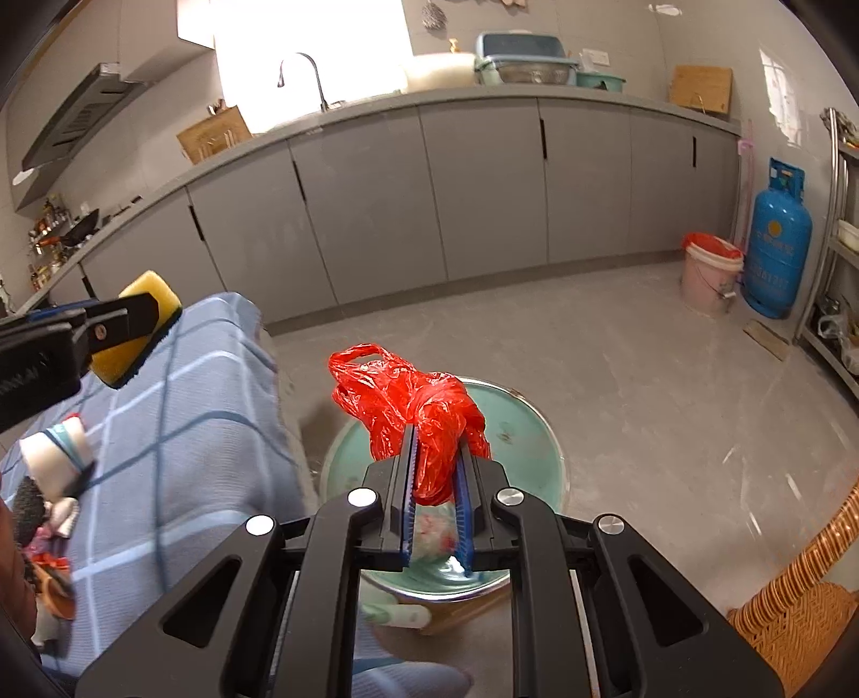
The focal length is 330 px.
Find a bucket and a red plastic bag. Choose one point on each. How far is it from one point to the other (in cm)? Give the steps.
Bucket: at (708, 282), depth ≈ 87.0 cm
Red plastic bag: at (383, 391), depth ≈ 14.7 cm
Offset in the image plane ≈ 106.9 cm
Depth offset = 87.0 - 14.7 = 72.3 cm
Straight-line distance = √(offset in the image plane² + depth offset²) = √(106.9² + 72.3²) = 129.1 cm
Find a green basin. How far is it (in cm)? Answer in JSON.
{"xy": [523, 442], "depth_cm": 32.9}
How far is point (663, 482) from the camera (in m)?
0.564
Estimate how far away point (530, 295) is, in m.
1.216
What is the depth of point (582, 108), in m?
0.846
